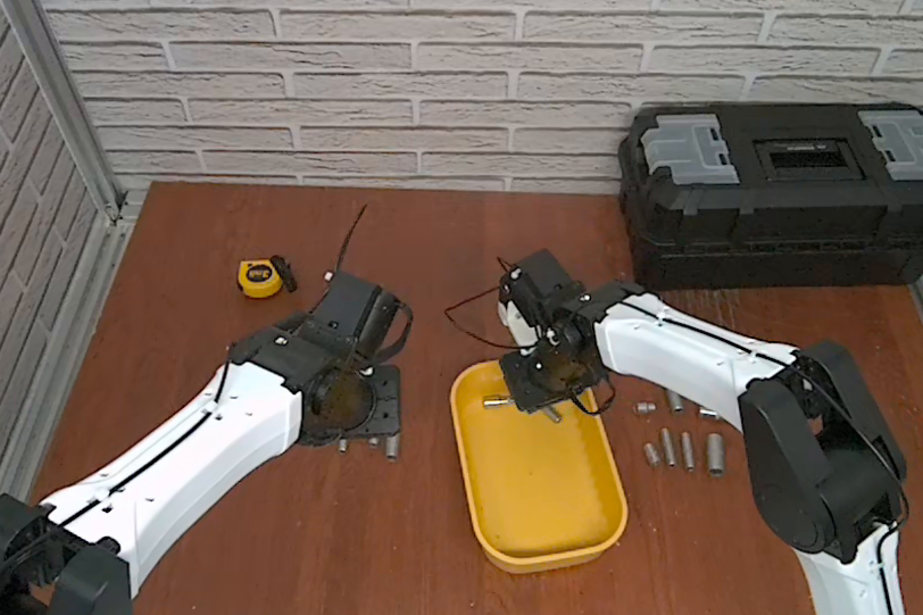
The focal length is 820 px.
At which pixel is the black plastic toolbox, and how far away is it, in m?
(713, 194), 1.007 m
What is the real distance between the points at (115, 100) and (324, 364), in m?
0.719
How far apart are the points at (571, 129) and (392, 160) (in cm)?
26.4
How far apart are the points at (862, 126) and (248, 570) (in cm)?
93.4
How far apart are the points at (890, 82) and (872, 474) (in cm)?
73.9
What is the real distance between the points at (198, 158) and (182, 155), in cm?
2.3
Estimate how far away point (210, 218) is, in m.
1.217
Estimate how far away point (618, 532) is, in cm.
84.6
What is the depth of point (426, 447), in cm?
97.8
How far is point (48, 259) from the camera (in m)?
1.108
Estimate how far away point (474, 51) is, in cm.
108.2
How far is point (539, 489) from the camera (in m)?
0.927
